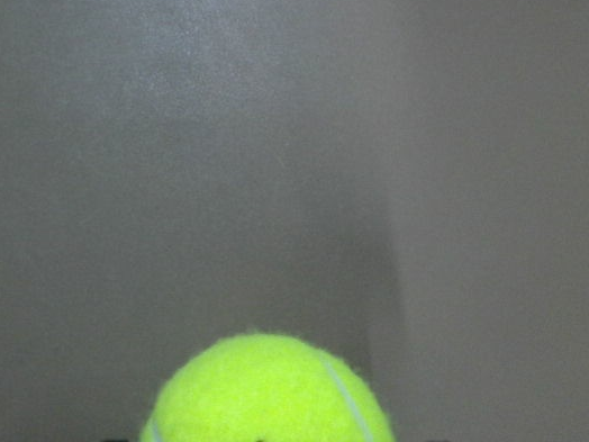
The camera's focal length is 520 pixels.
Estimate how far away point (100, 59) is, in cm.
18.6
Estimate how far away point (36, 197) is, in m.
0.176
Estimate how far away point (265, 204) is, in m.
0.185
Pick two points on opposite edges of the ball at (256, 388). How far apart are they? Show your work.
Actual size ≈ 5.4 cm
Endpoints: (162, 388), (369, 388)
Size in pixels = 369 - 162 = 207 px
